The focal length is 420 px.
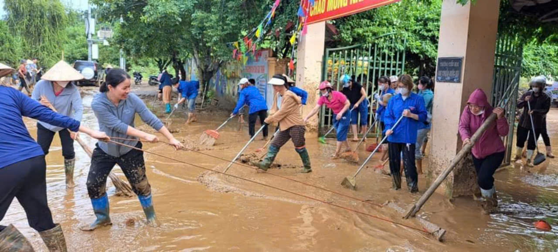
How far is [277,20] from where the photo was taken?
33.0 feet

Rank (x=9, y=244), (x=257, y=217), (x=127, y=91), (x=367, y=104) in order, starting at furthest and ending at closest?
(x=367, y=104), (x=257, y=217), (x=127, y=91), (x=9, y=244)

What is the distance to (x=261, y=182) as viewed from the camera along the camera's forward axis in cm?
588

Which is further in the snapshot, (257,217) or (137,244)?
(257,217)

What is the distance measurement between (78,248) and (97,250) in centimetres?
18

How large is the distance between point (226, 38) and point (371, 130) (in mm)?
4749

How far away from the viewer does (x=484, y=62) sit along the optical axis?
202 inches

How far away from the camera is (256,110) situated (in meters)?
9.27

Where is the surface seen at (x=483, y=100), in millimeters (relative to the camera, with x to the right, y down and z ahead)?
(2242, -278, 4602)

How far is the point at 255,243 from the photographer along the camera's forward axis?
381 cm

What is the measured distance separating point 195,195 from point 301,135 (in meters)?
1.93

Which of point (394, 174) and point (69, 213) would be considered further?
point (394, 174)

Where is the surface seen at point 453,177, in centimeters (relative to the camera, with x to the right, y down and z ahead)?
(217, 64, 521)

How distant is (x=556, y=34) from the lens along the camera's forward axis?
7.23 meters

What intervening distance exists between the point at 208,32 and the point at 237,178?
19.5 ft

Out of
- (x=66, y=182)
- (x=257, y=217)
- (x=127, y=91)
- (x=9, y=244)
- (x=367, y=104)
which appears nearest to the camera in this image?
(x=9, y=244)

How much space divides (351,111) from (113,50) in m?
12.5

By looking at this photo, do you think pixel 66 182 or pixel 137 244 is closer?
pixel 137 244

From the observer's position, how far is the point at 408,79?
5.32 metres

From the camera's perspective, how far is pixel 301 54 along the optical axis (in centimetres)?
954

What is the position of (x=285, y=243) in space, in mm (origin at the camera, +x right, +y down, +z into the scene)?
(57, 1067, 3801)

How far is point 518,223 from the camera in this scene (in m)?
4.55

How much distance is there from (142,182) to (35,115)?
126cm
